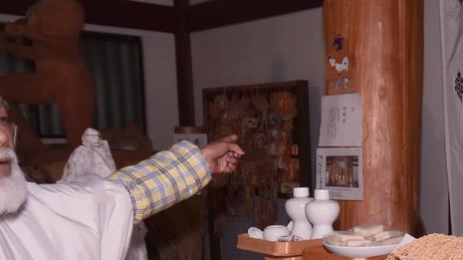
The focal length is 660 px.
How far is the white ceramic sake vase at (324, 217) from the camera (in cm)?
229.3
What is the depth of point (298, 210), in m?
2.348
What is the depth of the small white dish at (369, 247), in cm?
199.1
